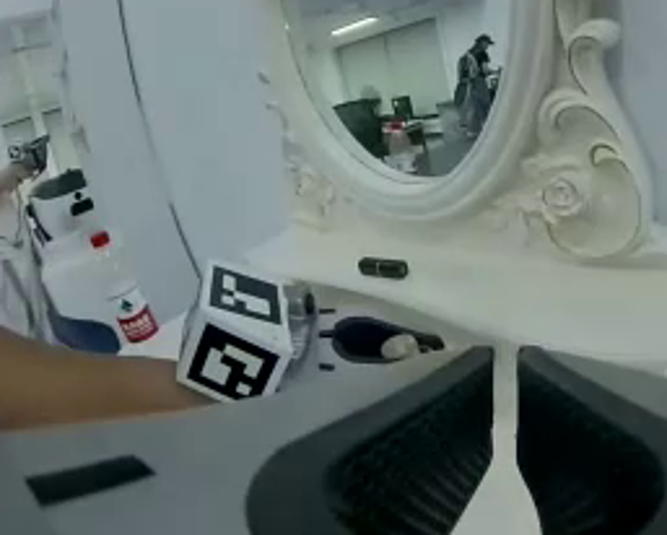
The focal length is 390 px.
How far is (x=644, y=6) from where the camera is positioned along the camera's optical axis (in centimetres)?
21.6

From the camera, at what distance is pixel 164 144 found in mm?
1505

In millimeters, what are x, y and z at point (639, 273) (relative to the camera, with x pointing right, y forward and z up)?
(308, 329, -23)

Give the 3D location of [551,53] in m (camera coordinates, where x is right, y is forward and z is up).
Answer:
(0.190, 0.288, 0.198)

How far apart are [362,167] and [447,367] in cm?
55.7

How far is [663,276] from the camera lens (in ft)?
1.02

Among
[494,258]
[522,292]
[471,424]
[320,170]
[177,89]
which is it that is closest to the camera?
[471,424]

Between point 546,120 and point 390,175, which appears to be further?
point 390,175

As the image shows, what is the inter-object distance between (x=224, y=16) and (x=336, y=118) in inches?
14.88

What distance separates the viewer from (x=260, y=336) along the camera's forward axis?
276 mm

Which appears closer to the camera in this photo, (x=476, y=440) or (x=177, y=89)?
(x=476, y=440)

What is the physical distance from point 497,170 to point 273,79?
450mm

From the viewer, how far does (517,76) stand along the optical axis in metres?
0.33

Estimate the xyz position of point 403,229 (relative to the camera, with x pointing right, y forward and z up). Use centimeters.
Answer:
(10.1, 59.1, 5.4)

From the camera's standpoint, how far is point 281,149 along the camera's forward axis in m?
0.78

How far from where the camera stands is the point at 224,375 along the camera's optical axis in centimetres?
30.0

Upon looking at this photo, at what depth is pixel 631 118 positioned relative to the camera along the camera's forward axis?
0.28 metres

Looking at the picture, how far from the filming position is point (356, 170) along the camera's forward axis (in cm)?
63.0

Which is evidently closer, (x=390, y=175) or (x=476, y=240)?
(x=476, y=240)

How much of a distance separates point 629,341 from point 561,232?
0.473ft

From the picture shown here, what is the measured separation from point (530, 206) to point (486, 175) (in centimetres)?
6.4

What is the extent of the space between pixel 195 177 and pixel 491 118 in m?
1.14

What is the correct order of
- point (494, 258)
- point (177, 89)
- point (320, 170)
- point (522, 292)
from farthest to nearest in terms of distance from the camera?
point (177, 89), point (320, 170), point (494, 258), point (522, 292)
